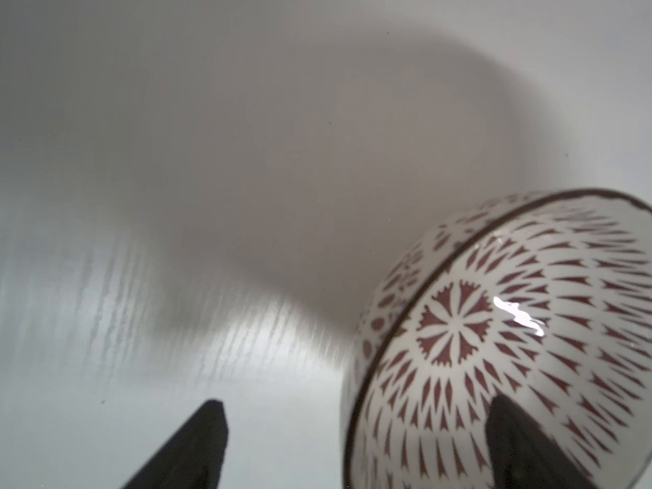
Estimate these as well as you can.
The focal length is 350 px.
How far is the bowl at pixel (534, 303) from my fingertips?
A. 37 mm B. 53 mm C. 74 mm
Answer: C.
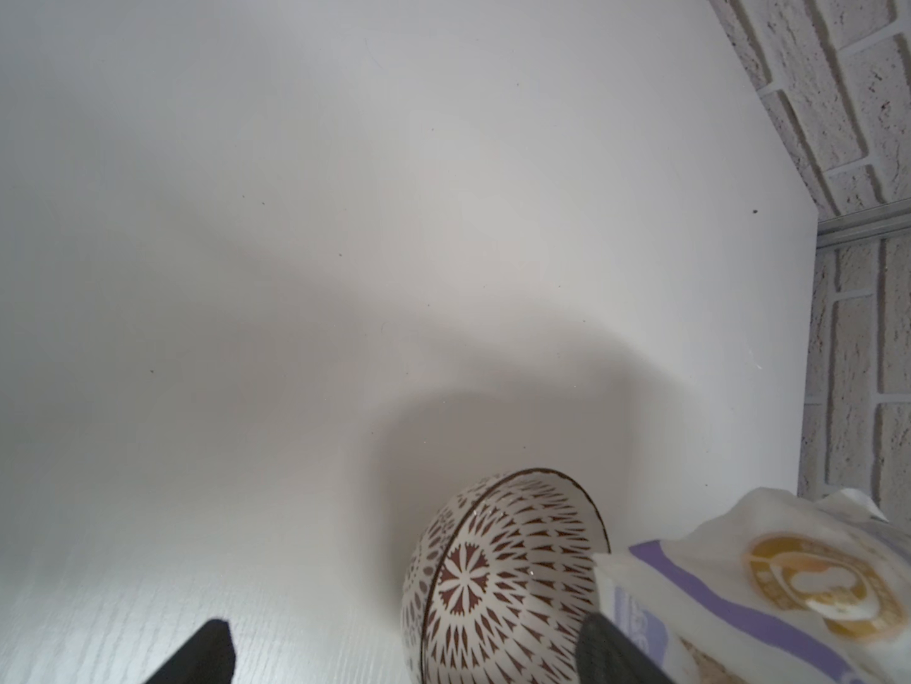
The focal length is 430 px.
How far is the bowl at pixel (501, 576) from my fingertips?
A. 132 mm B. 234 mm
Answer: A.
